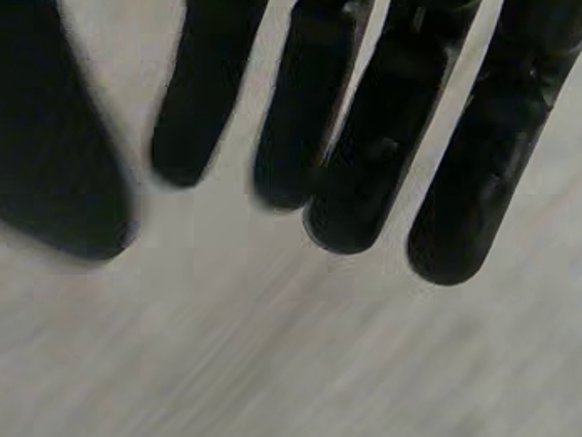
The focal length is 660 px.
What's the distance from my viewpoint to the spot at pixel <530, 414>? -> 550 millimeters
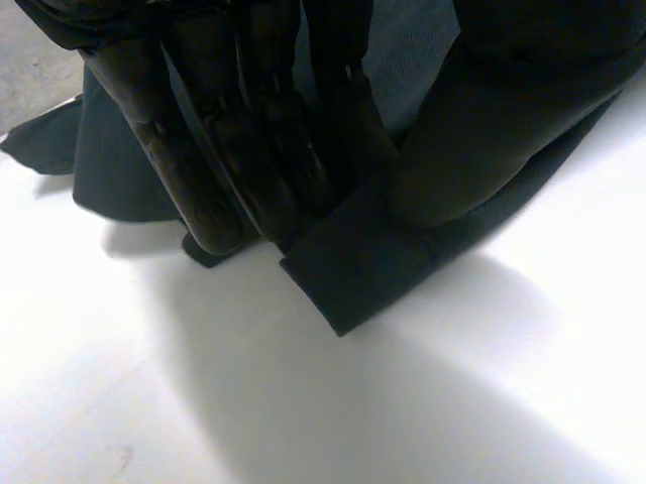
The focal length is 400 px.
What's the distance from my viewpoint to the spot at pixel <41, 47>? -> 500 millimeters
